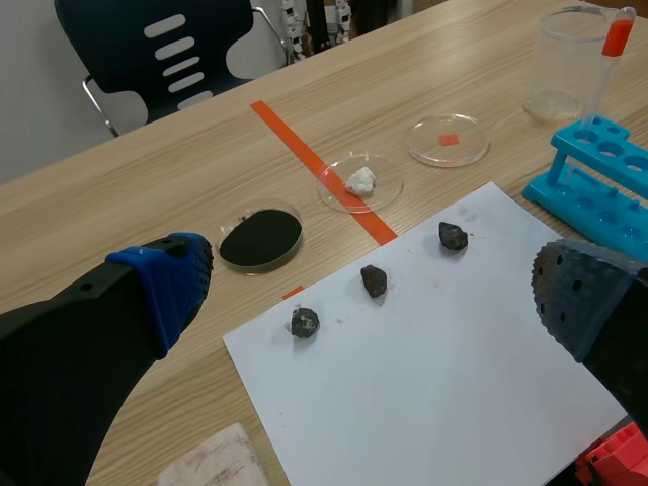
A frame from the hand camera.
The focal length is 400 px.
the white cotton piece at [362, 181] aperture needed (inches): 1.1
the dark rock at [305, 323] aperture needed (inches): 0.9
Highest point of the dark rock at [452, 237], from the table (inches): 0.7
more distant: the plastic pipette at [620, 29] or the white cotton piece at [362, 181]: white cotton piece
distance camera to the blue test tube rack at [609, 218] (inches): 13.4
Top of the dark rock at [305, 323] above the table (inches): 0.9
